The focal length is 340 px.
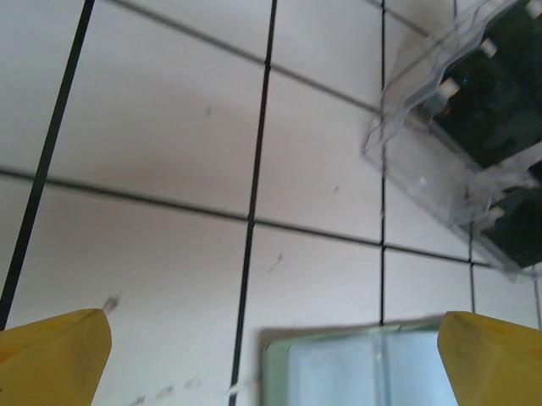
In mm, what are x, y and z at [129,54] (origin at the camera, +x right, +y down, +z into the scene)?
(-71, -77, 169)

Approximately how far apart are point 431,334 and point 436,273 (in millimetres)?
45

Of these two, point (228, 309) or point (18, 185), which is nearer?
point (18, 185)

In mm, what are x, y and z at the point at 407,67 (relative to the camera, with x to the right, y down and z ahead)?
(114, -114, 275)

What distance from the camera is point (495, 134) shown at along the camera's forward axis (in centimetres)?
22.4

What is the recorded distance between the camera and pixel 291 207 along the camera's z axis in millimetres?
199

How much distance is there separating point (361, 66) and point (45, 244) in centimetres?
23.2

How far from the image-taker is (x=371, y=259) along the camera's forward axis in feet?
0.73

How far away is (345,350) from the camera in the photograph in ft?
0.65

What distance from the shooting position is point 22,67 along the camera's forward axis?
0.14 metres

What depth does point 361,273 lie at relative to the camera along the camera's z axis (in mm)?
215

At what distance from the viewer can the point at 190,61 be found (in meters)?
0.18

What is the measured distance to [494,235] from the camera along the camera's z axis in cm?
26.6

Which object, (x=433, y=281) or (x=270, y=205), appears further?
(x=433, y=281)

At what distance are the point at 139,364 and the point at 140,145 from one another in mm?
101

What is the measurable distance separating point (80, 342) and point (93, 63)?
5.29 inches

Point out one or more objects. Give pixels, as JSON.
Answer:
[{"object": "clear plastic slotted rack", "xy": [440, 110]}]

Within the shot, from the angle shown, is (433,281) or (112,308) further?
(433,281)
